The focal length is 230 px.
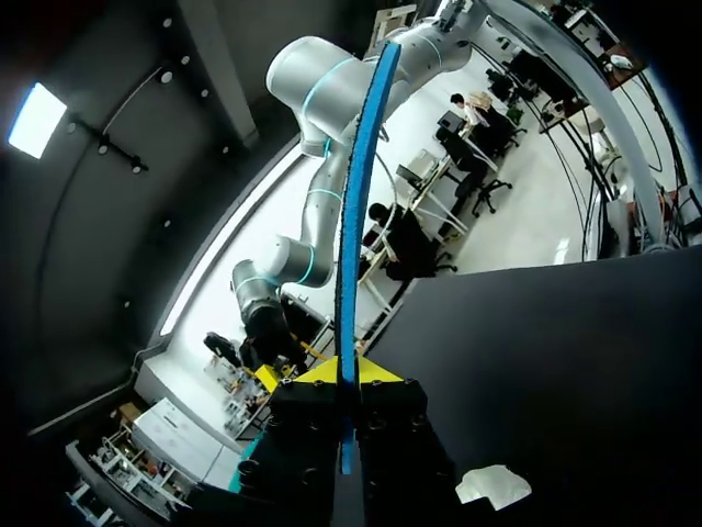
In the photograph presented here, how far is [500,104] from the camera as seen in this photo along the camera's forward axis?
10.328ft

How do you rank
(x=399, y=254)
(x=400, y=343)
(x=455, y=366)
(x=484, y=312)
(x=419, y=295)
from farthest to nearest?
(x=399, y=254), (x=419, y=295), (x=400, y=343), (x=484, y=312), (x=455, y=366)

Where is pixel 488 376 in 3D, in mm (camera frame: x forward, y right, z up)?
(297, 226, -173)

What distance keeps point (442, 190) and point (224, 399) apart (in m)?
4.773

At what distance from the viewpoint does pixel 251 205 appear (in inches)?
114.62

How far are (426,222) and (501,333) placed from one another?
317.8 cm

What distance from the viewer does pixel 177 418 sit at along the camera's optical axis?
1969mm

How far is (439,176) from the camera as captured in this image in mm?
2830

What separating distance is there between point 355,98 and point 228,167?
10.704 ft

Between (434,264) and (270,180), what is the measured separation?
7.960 ft

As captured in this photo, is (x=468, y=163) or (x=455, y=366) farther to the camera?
(x=468, y=163)

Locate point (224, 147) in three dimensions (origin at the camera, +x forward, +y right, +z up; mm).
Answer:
(2571, -1741, 1697)

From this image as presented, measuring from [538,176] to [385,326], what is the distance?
7.682ft

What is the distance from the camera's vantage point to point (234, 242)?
306.2cm

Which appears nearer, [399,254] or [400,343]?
[400,343]

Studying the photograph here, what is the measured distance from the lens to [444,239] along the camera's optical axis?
3.265 metres

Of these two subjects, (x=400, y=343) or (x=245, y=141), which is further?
(x=245, y=141)

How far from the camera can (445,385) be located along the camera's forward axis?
14.63 inches

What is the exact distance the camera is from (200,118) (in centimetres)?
179.3

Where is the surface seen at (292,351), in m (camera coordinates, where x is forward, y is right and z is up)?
(0.416, -0.109, -0.158)

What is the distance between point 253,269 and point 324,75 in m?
0.433

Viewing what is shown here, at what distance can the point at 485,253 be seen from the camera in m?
1.991

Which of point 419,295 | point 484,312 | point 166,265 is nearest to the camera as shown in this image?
point 484,312
